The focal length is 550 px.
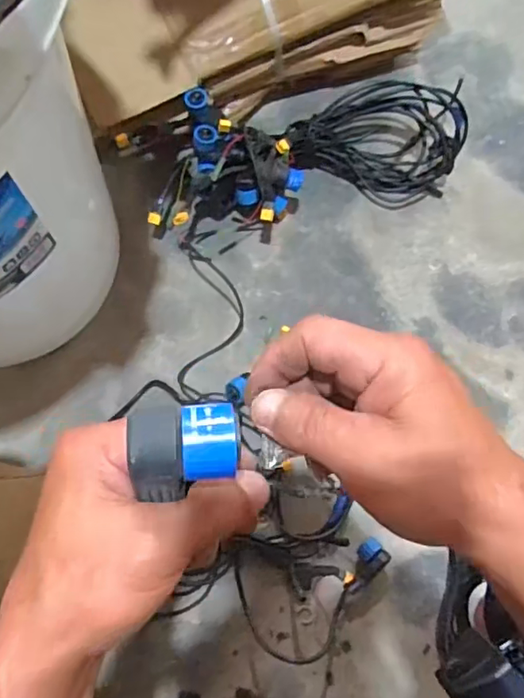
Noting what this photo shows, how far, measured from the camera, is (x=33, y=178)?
0.546m

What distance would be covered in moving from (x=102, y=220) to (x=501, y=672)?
650 millimetres

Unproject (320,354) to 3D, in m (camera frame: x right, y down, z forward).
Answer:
(0.025, 0.003, 0.234)

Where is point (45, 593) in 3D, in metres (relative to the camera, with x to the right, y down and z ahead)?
(-0.080, 0.090, 0.201)

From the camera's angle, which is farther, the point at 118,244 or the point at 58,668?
the point at 118,244

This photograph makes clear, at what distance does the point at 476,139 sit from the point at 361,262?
281 mm

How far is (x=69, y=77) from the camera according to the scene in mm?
519

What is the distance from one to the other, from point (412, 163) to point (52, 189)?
0.516 meters

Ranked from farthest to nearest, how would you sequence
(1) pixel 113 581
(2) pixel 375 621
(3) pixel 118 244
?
(3) pixel 118 244 → (2) pixel 375 621 → (1) pixel 113 581

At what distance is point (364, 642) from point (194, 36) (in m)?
0.816

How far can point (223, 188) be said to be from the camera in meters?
0.796

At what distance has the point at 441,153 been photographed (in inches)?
31.26

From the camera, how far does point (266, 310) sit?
2.565 ft

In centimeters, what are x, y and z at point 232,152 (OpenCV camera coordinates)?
(-4.0, -26.6, 73.9)

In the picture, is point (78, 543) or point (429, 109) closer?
point (78, 543)

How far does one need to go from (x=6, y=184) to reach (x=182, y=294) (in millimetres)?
395

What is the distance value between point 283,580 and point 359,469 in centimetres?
54.2

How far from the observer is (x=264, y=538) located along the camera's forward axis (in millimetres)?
697

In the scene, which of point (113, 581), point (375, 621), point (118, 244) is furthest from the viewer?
point (118, 244)

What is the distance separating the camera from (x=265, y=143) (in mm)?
739

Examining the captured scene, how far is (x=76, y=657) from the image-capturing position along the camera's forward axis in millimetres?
204

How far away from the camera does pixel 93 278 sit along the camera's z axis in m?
0.743

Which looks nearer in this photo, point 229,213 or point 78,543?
point 78,543
